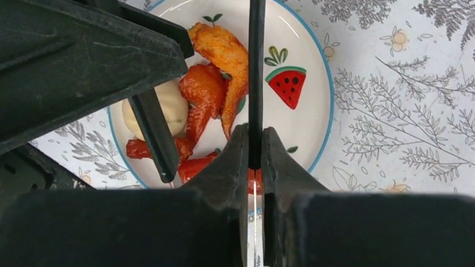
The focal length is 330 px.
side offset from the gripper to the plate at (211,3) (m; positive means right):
-0.042
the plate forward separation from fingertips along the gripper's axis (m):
0.171
